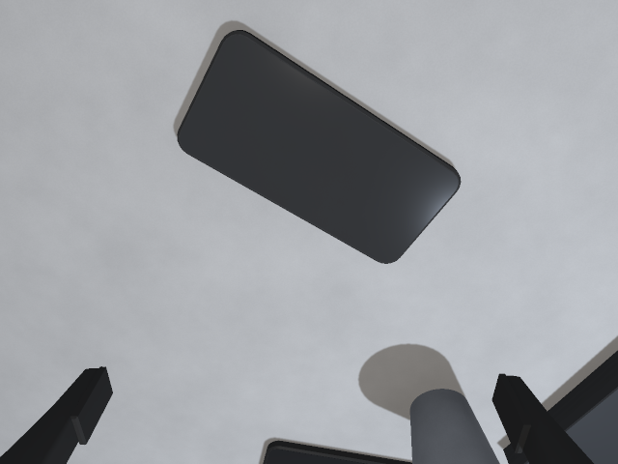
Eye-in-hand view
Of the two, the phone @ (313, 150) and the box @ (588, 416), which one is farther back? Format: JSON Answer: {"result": "box"}
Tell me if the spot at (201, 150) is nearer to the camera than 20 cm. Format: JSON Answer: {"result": false}
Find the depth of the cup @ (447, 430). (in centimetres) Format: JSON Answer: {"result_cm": 31.6}
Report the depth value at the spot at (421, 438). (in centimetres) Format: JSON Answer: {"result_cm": 32.4}
